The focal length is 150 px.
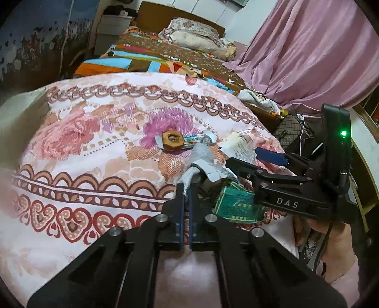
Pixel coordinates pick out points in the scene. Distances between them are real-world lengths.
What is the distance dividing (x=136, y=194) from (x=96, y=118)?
0.106 m

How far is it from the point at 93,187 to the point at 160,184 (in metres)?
0.056

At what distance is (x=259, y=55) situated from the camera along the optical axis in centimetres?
116.1

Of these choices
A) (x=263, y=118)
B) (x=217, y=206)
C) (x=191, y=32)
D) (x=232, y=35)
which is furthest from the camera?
(x=232, y=35)

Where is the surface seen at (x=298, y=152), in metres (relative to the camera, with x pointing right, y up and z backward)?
(0.684, 0.009, -0.758)

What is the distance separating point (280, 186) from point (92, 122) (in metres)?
0.207

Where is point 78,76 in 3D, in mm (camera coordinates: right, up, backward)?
(-366, 255, -342)

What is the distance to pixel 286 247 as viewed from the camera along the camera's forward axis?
0.391 ft

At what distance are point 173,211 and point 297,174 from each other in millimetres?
180

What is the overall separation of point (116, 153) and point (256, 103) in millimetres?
875

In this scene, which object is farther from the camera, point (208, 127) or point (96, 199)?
point (208, 127)

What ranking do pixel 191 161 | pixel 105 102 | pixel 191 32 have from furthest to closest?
pixel 191 32 > pixel 105 102 > pixel 191 161

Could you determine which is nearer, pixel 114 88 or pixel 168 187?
pixel 168 187

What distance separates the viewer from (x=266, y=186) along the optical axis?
116mm

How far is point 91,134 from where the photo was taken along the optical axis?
5.19 inches

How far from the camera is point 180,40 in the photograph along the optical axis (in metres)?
1.433

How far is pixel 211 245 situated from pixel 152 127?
0.143m

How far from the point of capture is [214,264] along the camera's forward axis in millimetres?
96

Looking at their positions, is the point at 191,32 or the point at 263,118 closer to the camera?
the point at 263,118

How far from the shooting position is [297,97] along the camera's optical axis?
0.937 m

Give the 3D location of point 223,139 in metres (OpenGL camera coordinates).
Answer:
(0.049, 0.021, -0.213)

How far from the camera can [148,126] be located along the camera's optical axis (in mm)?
171

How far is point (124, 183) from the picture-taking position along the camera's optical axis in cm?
11.0
